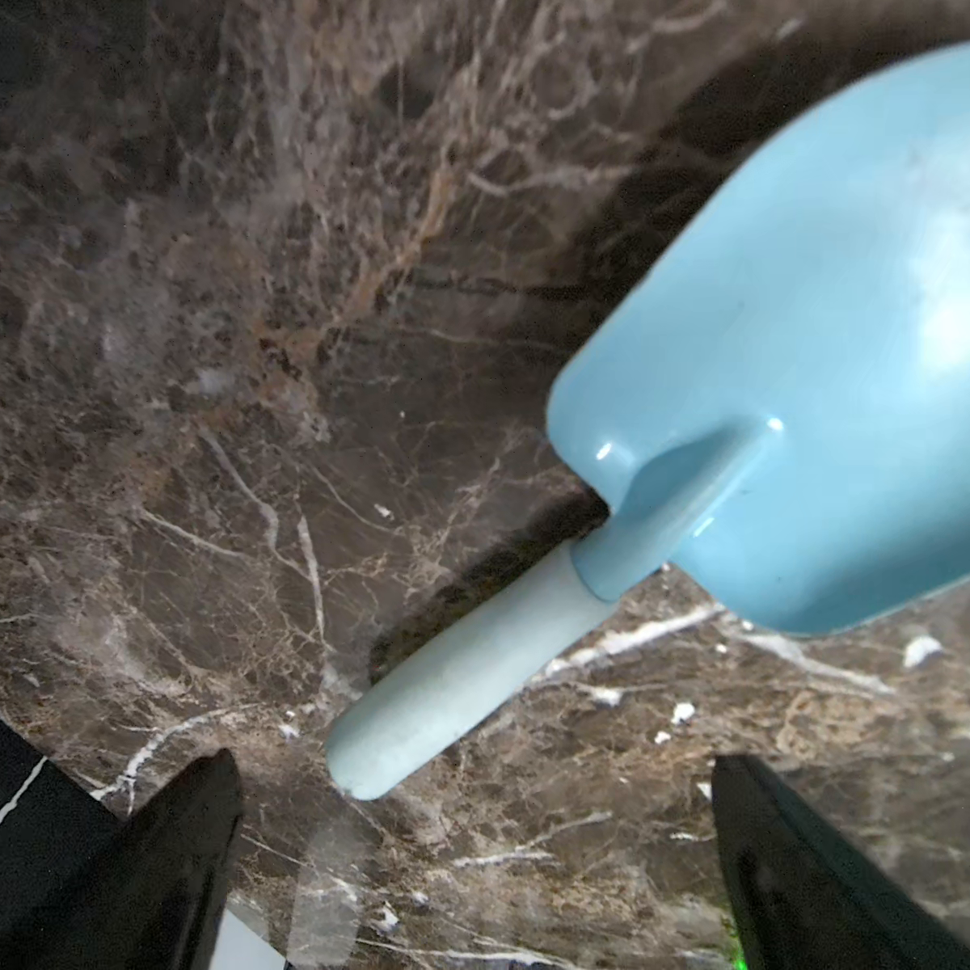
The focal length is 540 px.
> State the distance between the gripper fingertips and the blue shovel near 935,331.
Distance is 0.099 meters.
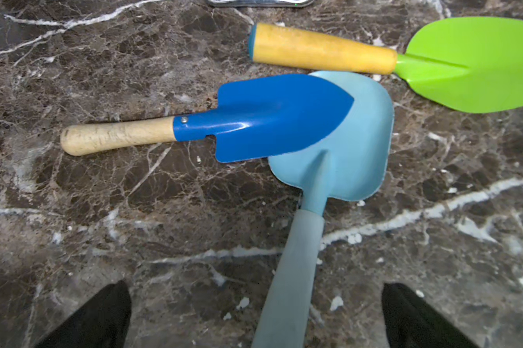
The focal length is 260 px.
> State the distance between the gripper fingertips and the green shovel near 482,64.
Distance is 0.209 meters.
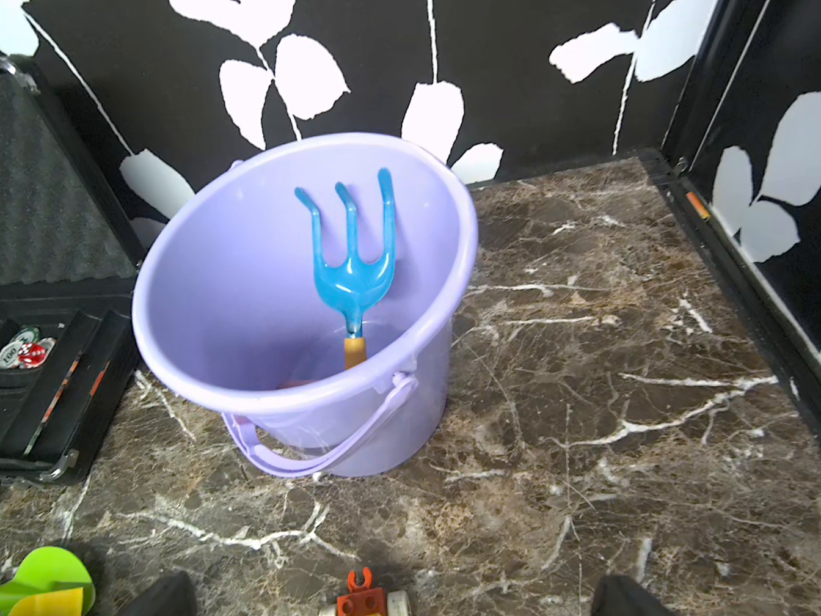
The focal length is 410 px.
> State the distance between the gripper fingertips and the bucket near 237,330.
Distance is 0.279 meters.
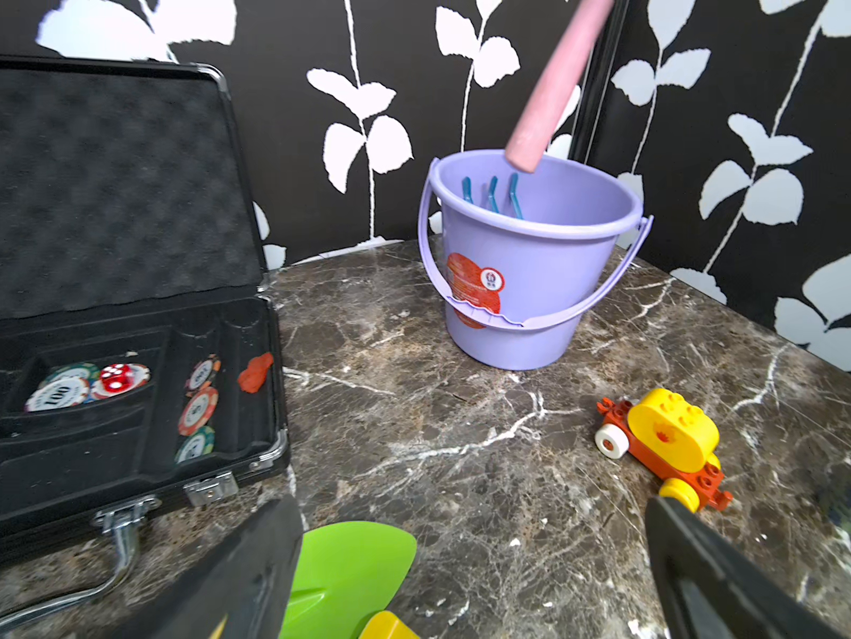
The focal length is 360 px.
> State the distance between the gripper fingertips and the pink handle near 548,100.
Distance is 0.230 meters.
